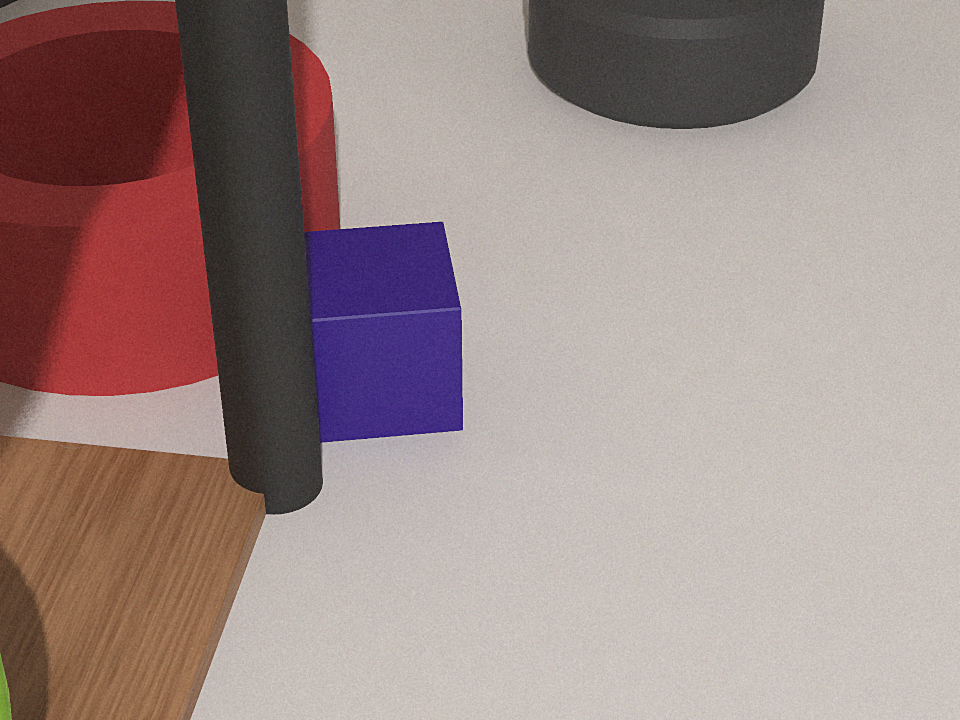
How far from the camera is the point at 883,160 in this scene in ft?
1.702

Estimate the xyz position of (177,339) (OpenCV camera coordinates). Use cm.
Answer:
(-7.1, -0.5, 43.1)

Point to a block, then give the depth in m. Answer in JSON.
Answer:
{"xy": [385, 331], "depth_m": 0.405}

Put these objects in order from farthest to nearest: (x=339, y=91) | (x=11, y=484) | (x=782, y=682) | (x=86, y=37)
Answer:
1. (x=339, y=91)
2. (x=86, y=37)
3. (x=11, y=484)
4. (x=782, y=682)

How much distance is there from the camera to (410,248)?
1.386 feet

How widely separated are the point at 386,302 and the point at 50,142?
135mm

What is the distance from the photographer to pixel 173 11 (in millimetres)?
488

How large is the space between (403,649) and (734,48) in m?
0.221

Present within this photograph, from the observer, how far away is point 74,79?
0.485 metres

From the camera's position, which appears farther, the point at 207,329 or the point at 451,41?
the point at 451,41

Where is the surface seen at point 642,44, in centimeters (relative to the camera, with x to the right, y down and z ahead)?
(4.5, -8.8, 51.4)

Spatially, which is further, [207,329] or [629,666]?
[207,329]

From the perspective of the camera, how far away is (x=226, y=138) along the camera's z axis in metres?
0.346

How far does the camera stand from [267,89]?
1.121 feet

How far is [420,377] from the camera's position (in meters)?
0.414

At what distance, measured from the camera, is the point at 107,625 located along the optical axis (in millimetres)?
369

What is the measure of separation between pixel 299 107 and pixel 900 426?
0.532 feet

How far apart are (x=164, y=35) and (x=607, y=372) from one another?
0.484ft
